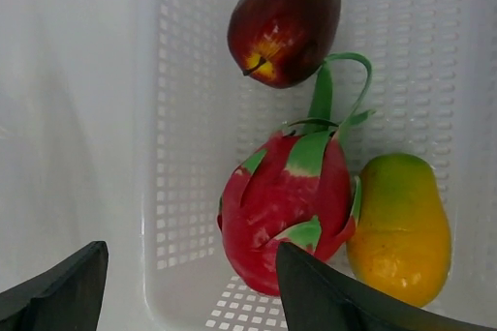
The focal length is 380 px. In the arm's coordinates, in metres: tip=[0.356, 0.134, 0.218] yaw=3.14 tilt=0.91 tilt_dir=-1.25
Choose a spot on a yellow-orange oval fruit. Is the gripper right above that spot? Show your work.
Yellow-orange oval fruit: at (398, 247)
Going straight down, the gripper lands at: (254, 228)
Error right in the picture ≈ 0.088 m
Error up in the picture ≈ -0.012 m
Picture right, in the arm's axes = (cos(yaw), sin(yaw)) = (cos(3.14), sin(3.14)) = (-1.000, 0.002)
Picture up, in the arm's axes = (-sin(yaw), cos(yaw)) = (-0.002, -1.000)
Move = error right × picture right + error up × picture up = 0.088 × (-1.000, 0.002) + (-0.012) × (-0.002, -1.000) = (-0.088, 0.012) m
New position = tip + move = (0.356, 0.134) + (-0.088, 0.012) = (0.268, 0.146) m
Distance to move = √((-0.088)² + 0.012²) = 0.089 m
Lined up (within 0.02 m)? 0.089 ≥ 0.02, so no
